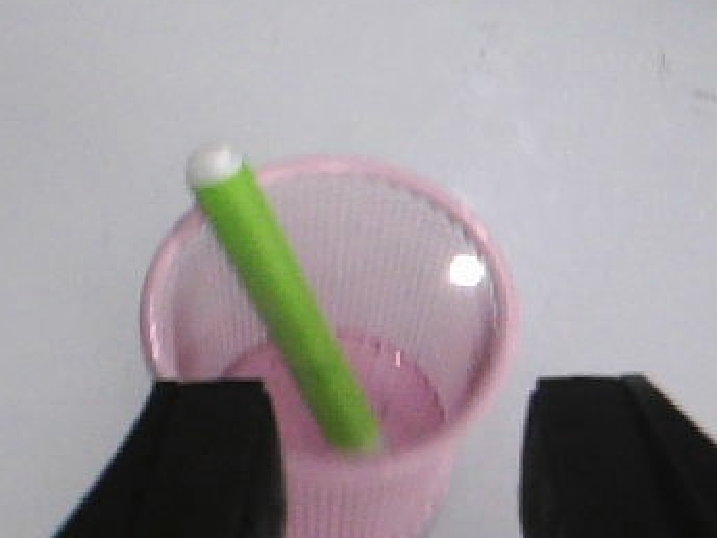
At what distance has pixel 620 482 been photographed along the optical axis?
98 millimetres

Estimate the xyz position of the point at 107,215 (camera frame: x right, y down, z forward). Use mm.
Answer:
(-90, -19, 372)

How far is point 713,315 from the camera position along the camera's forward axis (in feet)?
1.197

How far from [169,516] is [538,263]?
0.290m

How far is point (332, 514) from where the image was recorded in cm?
26.8

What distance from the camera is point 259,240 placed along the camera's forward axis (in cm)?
24.4

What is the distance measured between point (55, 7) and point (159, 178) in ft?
0.329

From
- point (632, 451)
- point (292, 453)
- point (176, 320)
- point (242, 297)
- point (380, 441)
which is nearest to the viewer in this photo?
point (632, 451)

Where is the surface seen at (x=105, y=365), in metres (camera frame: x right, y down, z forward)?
(-0.083, 0.031, 0.342)

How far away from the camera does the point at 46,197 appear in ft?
1.228

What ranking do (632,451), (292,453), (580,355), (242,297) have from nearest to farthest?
(632,451), (292,453), (242,297), (580,355)

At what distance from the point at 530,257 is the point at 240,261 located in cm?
15.5

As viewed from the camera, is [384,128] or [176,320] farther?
[384,128]

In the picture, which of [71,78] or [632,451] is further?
[71,78]

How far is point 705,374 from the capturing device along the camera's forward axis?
1.157ft

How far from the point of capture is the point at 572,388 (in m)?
0.113

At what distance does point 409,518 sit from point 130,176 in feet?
0.544

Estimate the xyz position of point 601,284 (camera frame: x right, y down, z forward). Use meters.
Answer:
(0.087, 0.005, 0.369)

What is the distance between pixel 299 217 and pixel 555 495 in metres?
0.184

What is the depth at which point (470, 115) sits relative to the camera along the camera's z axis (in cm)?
40.6

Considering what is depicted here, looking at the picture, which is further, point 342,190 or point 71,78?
point 71,78

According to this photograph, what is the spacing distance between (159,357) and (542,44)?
0.256 meters

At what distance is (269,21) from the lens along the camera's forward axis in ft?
1.396
